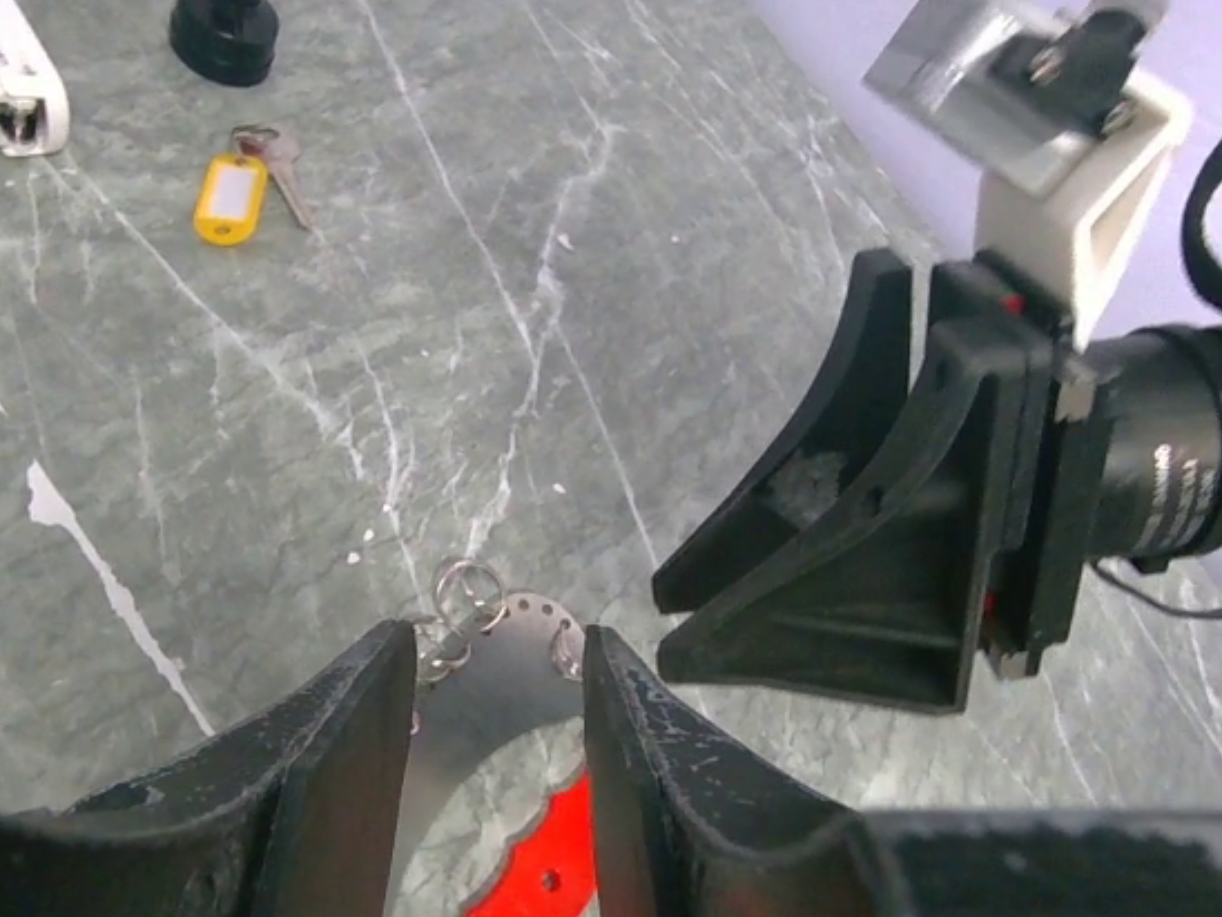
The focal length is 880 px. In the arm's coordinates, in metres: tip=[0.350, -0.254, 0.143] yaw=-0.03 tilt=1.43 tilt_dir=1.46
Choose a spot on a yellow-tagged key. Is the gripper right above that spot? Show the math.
Yellow-tagged key: at (230, 199)
Going straight down, the gripper lands at: (327, 816)
Offset right in the image ≈ -0.068 m
Offset up in the image ≈ 0.214 m
Image right, in the arm's axes = (cos(yaw), sin(yaw)) = (cos(-0.03), sin(-0.03)) = (1.000, -0.030)
Image up, in the arm's axes = (-sin(yaw), cos(yaw)) = (0.030, 1.000)
Move = offset right * image right + offset up * image up = -0.068 * (1.000, -0.030) + 0.214 * (0.030, 1.000) = (-0.062, 0.216) m
Target = tip + move = (0.350, -0.254) + (-0.062, 0.216) = (0.288, -0.038) m
Distance to move = sqrt((-0.062)^2 + 0.216^2) = 0.225 m
Lined up (within 0.02 m)? 0.225 >= 0.02, so no
